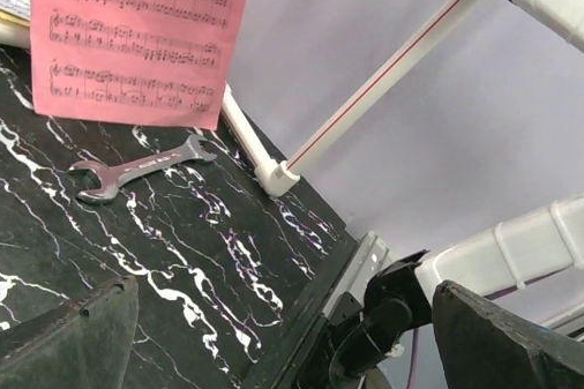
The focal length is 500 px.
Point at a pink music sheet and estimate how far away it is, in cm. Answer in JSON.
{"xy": [135, 6], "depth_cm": 51.5}
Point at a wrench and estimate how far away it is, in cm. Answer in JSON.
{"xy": [114, 176], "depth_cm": 49.5}
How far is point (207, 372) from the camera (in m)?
0.44
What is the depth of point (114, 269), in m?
0.44
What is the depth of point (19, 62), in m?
0.50
